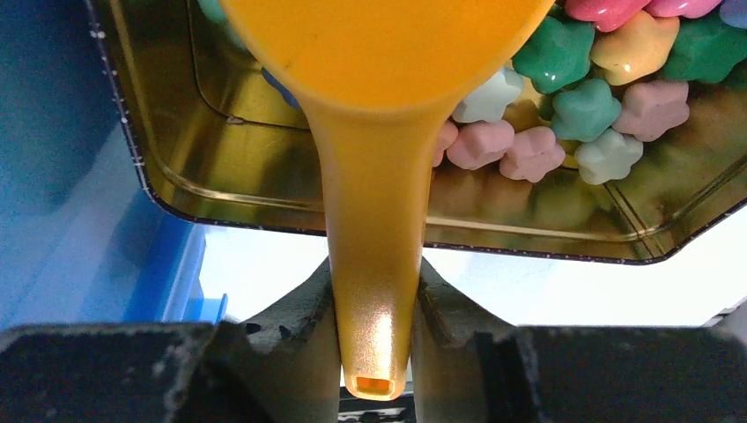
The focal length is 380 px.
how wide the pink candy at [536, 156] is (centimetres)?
2.3
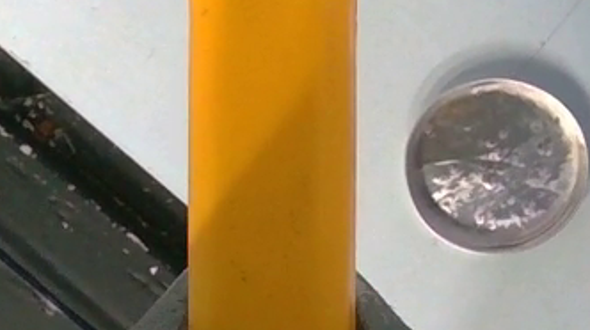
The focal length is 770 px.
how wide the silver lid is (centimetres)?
8.6
